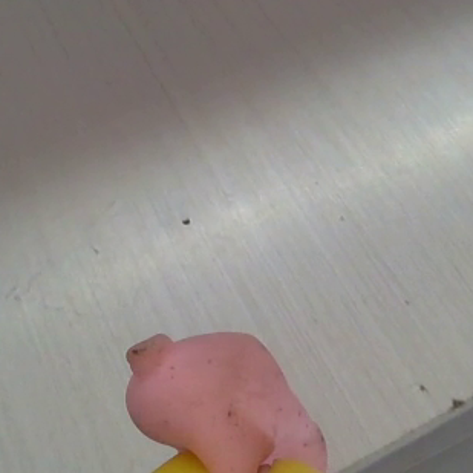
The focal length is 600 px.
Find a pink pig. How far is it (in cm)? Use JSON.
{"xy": [208, 395], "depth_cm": 9.0}
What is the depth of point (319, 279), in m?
0.158
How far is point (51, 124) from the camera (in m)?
0.190
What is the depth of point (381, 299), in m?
0.154
